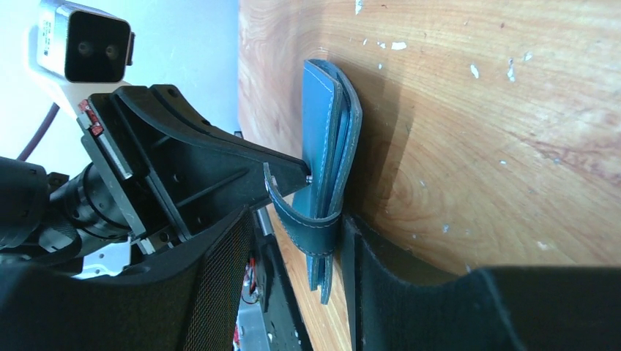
From this vantage point, how far off is point column 362, row 84? Roughly is fine. Answer: 14 cm
How far into the scene is point column 295, row 153, counting from the camera? Roughly is fine. Answer: 25 cm
depth from camera for point column 263, row 142
Roughly is fine. Answer: 38 cm
Say whether point column 537, row 121 sits closer to the lens than point column 404, row 64 does. Answer: Yes
Find the distance between point column 362, row 84 and point column 295, row 153. Roughly is fine. Answer: 12 cm
Camera-to-point column 266, row 297 range? Roughly is fine. Answer: 37 cm
Estimate the camera's range to point column 309, row 95. Roughly is fine. Answer: 16 cm
